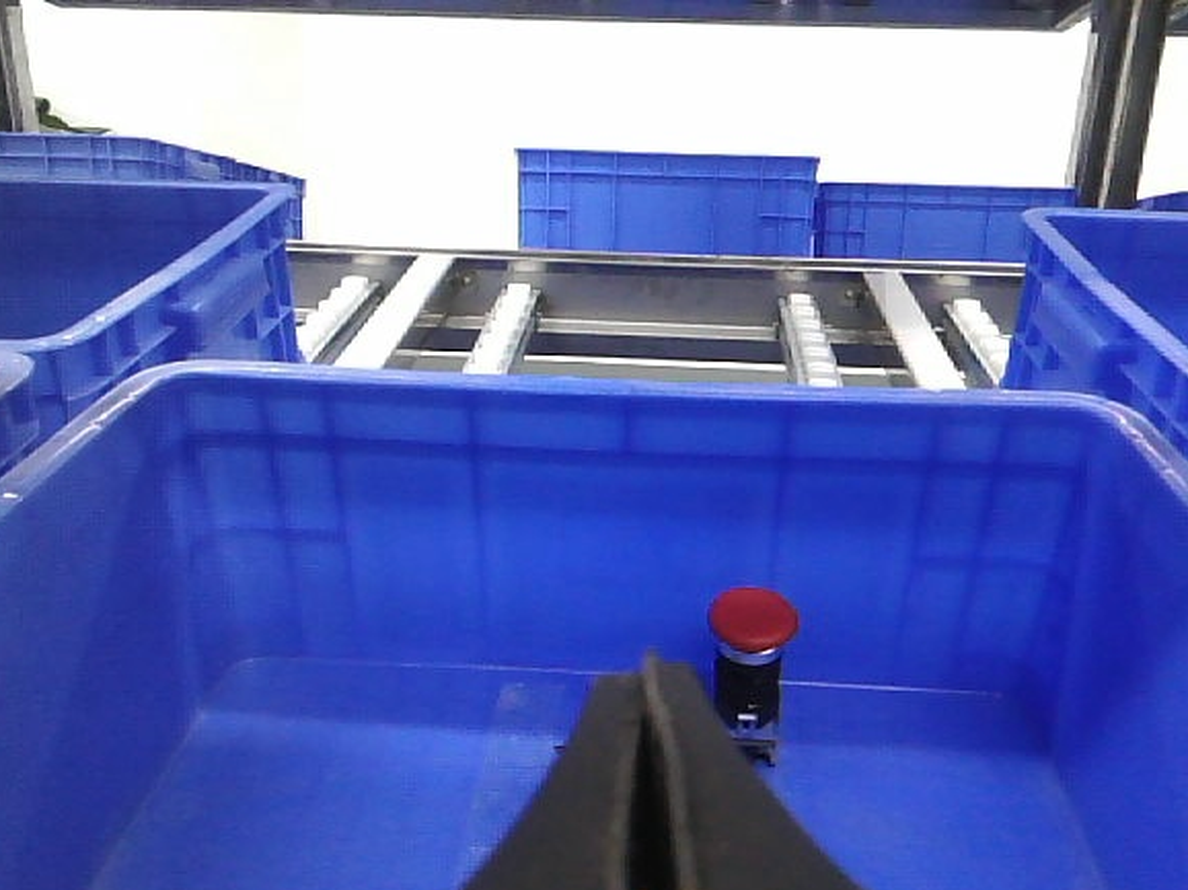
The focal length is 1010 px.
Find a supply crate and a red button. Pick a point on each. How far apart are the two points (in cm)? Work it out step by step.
Supply crate: at (586, 200), depth ≈ 142.3 cm
Red button: at (751, 617), depth ≈ 43.4 cm
Gap in the image plane ≈ 45.5 cm
Depth gap = 142.3 - 43.4 = 98.9 cm
Distance = √(gap in the image plane² + depth gap²) = √(45.5² + 98.9²) = 108.9 cm
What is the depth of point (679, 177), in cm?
141.3
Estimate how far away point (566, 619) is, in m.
0.49
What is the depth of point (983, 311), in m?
1.05
